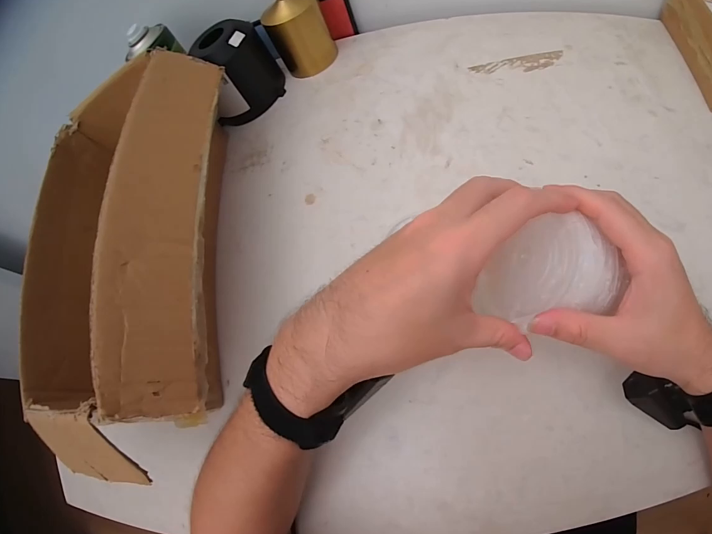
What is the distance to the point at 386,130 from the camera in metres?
0.394

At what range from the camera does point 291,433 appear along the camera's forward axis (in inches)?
8.22

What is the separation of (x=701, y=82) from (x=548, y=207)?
14.84 inches

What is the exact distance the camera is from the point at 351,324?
0.618 feet

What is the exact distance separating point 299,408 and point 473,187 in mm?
159

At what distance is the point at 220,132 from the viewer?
0.470 m

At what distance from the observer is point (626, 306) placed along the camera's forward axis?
182mm

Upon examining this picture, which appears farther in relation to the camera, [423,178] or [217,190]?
[217,190]

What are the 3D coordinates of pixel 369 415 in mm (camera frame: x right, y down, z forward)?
(7, 127, 319)

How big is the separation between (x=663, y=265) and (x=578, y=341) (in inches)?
2.74

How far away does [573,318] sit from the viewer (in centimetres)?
19.0

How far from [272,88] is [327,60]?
0.077 meters

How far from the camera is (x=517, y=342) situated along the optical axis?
0.217 metres

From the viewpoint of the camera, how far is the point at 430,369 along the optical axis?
0.316 m

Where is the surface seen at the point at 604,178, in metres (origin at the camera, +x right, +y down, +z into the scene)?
(0.232, -0.094, 0.310)

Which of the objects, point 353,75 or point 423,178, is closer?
point 423,178

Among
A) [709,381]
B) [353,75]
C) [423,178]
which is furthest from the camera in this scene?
[353,75]

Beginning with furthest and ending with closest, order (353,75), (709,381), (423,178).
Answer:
(353,75), (423,178), (709,381)

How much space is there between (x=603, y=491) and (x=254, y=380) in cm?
29.7

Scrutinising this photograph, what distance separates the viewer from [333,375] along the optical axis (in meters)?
0.190

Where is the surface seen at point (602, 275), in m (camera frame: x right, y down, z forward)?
(0.147, 0.002, 0.198)

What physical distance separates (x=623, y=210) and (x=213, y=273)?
39.0cm
